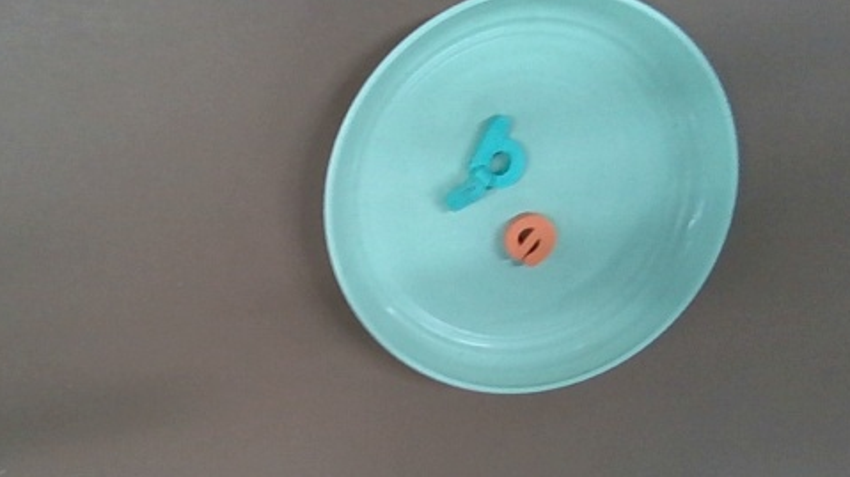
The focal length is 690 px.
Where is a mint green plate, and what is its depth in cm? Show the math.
Location: (616, 105)
Edge pixels: (378, 340), (684, 34)
Size in the image = √((684 − 378)² + (340 − 34)²) = 433 px
True size ≈ 19.7 cm
Distance from the camera = focal length × true size / size in the image = 690 × 19.7 / 433 = 31.4 cm
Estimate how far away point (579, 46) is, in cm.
31.6
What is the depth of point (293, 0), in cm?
30.9
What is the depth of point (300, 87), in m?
0.323
